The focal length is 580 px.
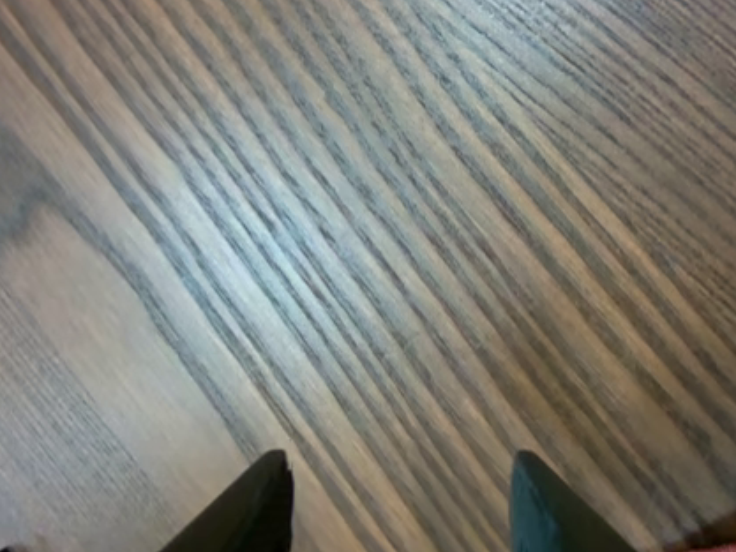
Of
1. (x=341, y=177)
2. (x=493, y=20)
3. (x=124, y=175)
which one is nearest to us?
(x=493, y=20)

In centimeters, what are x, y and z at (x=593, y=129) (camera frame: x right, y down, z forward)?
(4.5, -2.9, 11.2)

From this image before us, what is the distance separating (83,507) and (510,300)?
162 millimetres

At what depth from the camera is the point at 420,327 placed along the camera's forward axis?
134 millimetres

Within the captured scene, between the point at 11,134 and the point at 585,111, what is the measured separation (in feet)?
0.565

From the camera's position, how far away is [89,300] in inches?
7.12

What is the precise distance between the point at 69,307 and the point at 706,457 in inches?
7.08

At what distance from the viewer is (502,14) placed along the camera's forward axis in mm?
117

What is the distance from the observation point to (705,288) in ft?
0.349

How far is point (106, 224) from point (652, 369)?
5.96 inches

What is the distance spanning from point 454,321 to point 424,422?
1.04 inches

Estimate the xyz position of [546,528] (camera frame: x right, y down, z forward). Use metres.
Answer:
(0.023, 0.032, 0.070)

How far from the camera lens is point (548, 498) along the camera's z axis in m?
0.074

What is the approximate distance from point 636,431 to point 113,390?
15.0cm

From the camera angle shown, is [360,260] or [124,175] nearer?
[360,260]

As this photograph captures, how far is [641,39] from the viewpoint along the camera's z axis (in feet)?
0.347

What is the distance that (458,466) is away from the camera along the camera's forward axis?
0.440ft

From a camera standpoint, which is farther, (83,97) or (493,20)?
(83,97)

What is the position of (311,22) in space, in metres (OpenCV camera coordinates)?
(-0.013, -0.060, 0.136)

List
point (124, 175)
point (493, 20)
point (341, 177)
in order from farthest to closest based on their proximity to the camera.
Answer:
1. point (124, 175)
2. point (341, 177)
3. point (493, 20)

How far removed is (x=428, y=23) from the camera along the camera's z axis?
123 mm

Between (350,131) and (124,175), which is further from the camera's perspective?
(124,175)

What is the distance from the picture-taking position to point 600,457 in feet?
0.391
